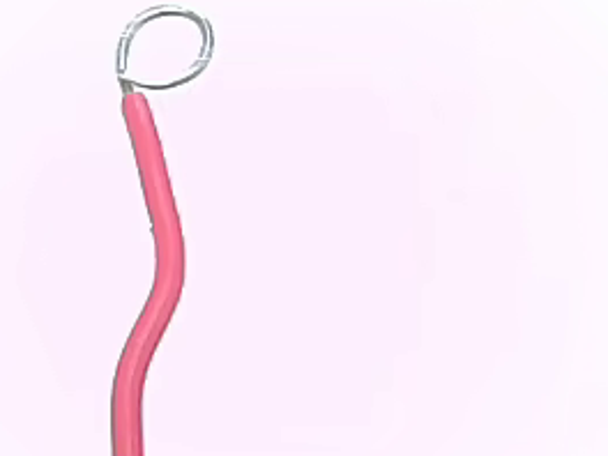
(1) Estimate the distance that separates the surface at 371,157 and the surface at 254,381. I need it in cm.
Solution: Just about 4.4 cm.
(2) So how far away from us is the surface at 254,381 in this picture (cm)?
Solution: Approximately 25.0 cm.
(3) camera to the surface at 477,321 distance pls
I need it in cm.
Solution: Close to 25.5 cm.
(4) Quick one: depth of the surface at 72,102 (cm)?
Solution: 27.3 cm from the camera.
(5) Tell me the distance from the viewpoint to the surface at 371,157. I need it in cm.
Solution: Looks like 26.8 cm.
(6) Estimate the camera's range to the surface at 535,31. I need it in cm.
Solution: Close to 27.9 cm.
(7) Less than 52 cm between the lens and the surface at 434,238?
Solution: yes
